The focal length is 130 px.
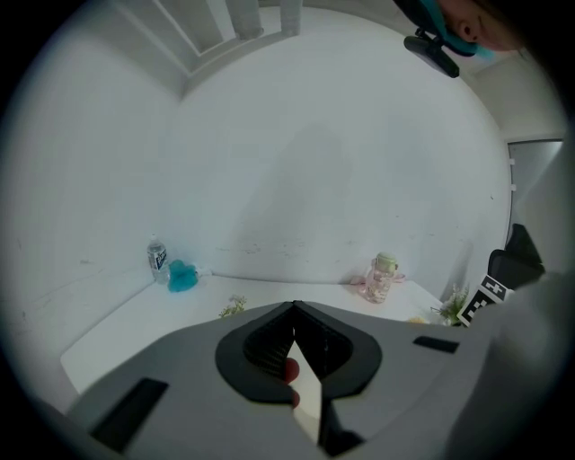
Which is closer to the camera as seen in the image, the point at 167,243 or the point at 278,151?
the point at 278,151

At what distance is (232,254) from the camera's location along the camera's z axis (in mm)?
529

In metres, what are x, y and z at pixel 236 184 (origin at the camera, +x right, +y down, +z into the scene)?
(-0.198, -0.176, 0.470)

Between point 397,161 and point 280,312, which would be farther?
point 397,161

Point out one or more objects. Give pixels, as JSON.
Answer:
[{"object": "water bottle", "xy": [158, 256]}]

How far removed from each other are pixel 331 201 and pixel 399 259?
43.9 cm

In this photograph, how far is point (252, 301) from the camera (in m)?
0.418

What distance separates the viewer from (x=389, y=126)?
0.407m

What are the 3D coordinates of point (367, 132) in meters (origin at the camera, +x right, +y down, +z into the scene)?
(0.306, -0.392, 0.420)

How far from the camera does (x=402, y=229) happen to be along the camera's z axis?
50.3 centimetres

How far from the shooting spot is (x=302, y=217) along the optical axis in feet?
1.628

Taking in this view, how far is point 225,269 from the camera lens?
1.788ft

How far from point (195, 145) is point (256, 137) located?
26.3cm

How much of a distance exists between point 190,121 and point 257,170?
1.308ft

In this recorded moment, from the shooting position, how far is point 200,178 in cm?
46.2

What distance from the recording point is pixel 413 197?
470mm

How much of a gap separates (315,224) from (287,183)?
182 mm

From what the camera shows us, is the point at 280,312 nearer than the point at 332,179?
Yes
